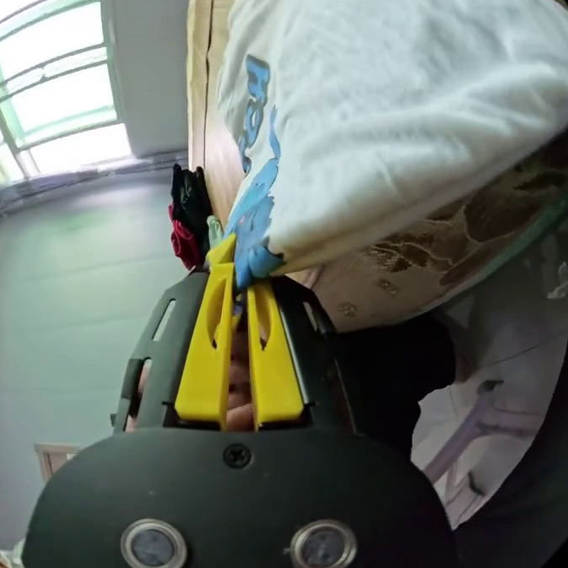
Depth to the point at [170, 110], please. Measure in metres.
around 2.264 metres
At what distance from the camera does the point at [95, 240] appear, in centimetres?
around 245.9 centimetres
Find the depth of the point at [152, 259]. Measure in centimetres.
around 257.7 centimetres
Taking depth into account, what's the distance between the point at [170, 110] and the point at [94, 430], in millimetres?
around 3885 millimetres
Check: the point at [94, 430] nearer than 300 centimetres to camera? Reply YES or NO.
YES
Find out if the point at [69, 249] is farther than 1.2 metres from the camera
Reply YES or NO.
YES
